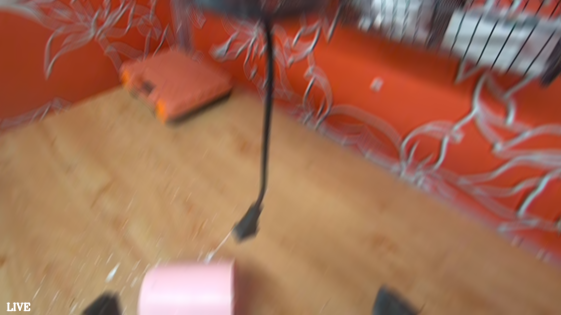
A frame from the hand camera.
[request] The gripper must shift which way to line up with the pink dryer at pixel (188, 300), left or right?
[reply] Left.
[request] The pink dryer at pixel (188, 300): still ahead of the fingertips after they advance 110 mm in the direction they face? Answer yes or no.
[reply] Yes.
